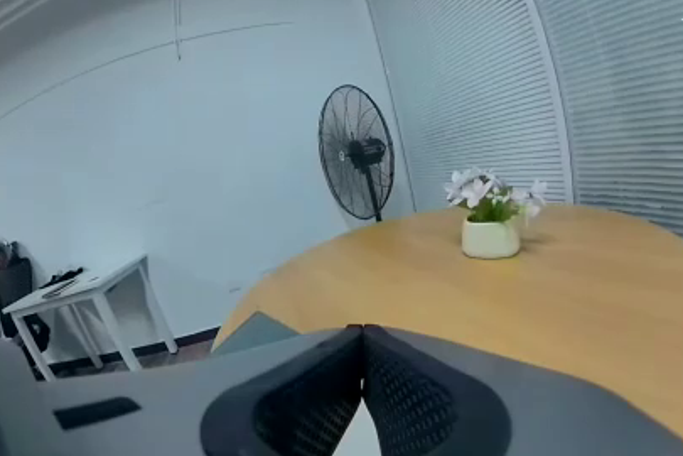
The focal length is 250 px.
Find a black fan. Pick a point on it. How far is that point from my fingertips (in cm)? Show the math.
Where the fingertips would meet: at (346, 320), depth ≈ 10.7 cm
Black fan: at (354, 141), depth ≈ 143.3 cm
Forward = object depth - fingertip depth = 143.3 - 10.7 = 132.6 cm
Right of the fingertips ≈ -3.3 cm
Down from the fingertips ≈ -39.2 cm
Distance = √(forward² + right² + down²) = √(132.6² + (-3.3)² + (-39.2)²) = 138.3 cm
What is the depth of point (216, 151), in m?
1.514
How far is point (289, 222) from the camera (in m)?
1.683
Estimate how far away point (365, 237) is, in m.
0.837
